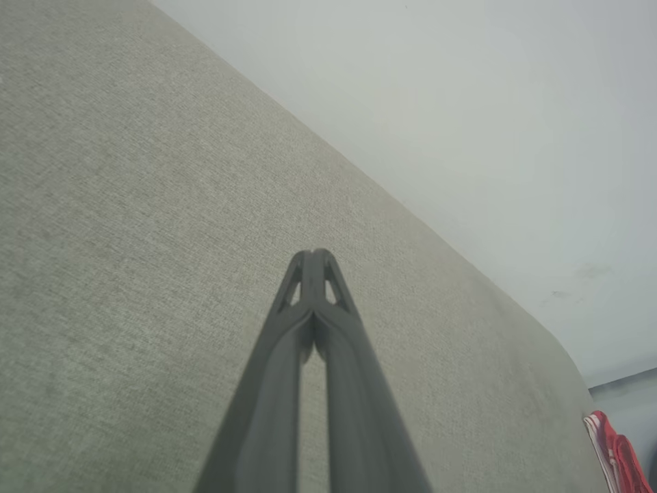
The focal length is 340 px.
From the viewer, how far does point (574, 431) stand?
1.421ft

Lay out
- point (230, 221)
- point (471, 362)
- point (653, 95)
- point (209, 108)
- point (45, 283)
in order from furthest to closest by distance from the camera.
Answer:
point (653, 95)
point (471, 362)
point (209, 108)
point (230, 221)
point (45, 283)

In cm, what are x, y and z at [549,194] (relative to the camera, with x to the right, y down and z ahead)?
(44.9, -10.7, 66.7)

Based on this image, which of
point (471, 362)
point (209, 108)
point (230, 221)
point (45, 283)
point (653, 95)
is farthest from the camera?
point (653, 95)

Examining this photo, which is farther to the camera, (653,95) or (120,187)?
(653,95)

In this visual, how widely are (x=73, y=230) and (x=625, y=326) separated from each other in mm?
1222

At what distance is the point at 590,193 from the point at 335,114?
53.8 cm

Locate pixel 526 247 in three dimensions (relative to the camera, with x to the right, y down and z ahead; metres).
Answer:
(0.452, 0.002, 0.759)

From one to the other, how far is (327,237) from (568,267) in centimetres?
74.7

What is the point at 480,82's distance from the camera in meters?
0.55

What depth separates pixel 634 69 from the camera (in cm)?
51.1

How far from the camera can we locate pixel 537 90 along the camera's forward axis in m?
0.55

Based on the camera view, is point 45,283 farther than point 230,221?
No

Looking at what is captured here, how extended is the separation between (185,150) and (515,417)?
0.40 m

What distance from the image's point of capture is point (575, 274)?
794mm

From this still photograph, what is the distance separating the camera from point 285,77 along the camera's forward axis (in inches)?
22.71

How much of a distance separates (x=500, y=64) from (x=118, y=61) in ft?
1.79

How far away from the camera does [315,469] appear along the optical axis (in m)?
0.19

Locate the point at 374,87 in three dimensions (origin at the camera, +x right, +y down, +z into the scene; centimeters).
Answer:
(7.9, -27.7, 57.2)

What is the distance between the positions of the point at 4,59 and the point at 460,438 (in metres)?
0.42

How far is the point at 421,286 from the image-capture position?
1.209 feet

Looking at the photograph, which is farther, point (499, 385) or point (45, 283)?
point (499, 385)

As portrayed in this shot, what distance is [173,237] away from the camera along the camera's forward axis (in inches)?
7.96
